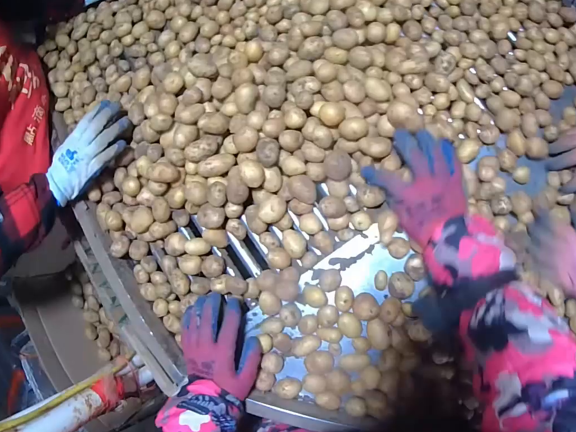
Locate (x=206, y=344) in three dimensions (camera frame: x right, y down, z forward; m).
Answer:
(-0.111, 0.166, 0.426)

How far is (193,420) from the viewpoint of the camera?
13.74 inches

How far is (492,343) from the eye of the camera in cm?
25.8

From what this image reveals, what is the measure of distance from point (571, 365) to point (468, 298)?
5.37 inches

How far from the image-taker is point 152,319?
0.484 metres

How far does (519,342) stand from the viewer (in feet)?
0.758

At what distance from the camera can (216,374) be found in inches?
15.93

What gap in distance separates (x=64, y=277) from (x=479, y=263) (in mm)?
898

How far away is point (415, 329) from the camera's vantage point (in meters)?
0.408

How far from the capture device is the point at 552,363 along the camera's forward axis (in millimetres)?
197

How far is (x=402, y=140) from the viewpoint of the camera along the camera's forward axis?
40.8cm

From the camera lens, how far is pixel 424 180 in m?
0.395

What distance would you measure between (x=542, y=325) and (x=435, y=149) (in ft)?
0.834

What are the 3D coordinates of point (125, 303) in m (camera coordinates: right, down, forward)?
(-0.251, 0.126, 0.473)

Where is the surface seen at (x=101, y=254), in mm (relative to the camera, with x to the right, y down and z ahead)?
(-293, 54, 478)

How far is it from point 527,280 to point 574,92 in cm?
35.8
